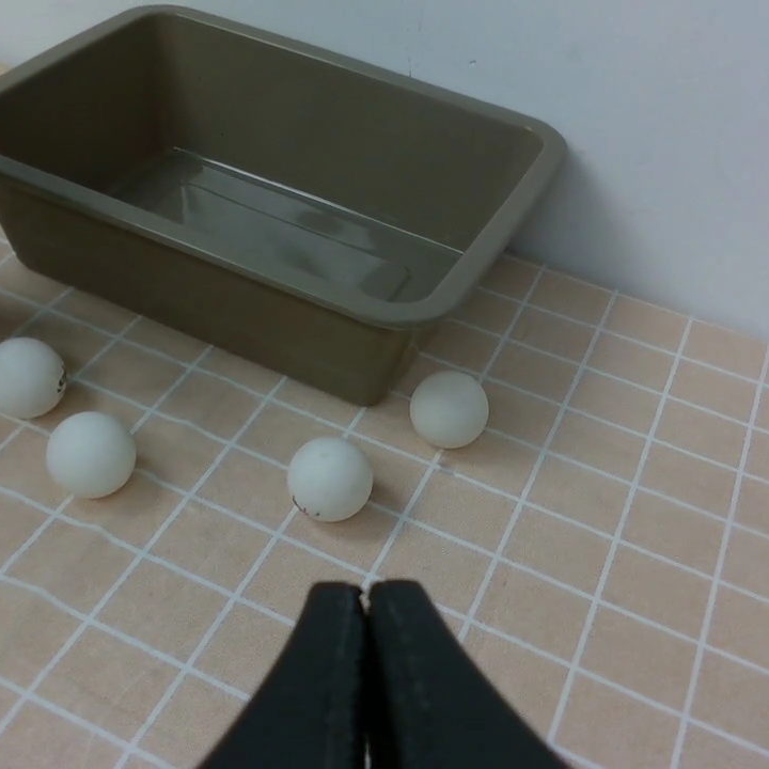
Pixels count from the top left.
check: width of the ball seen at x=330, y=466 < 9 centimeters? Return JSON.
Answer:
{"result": true}
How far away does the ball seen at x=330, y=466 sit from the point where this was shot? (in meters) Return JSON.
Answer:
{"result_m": 0.437}
